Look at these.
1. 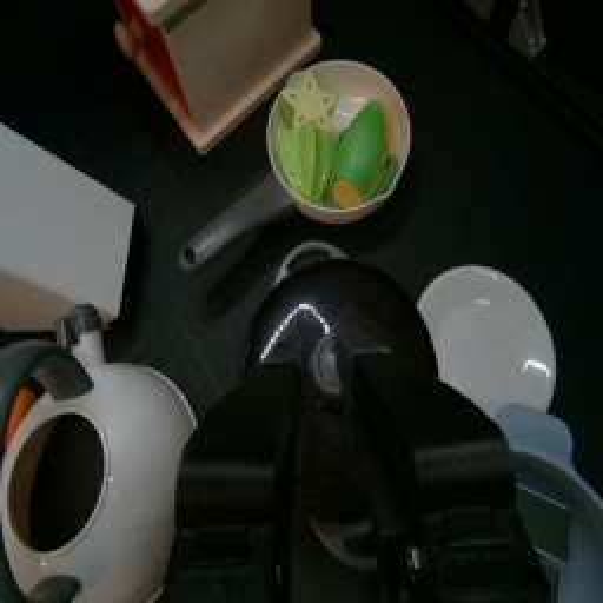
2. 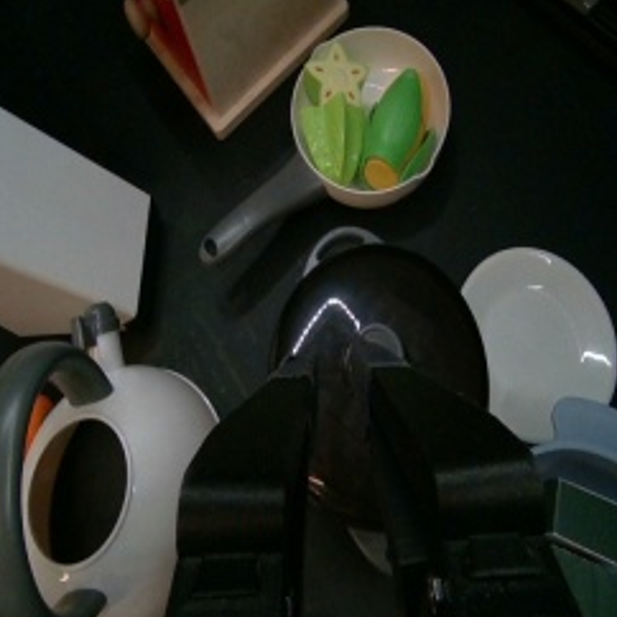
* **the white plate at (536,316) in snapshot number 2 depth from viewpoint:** 256 mm
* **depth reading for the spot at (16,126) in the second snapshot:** 238 mm
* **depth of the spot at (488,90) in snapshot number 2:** 315 mm
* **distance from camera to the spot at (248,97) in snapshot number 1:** 342 mm
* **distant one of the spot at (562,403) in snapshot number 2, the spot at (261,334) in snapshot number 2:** the spot at (261,334) in snapshot number 2
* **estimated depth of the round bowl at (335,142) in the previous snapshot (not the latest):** 299 mm
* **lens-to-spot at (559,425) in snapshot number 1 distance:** 199 mm
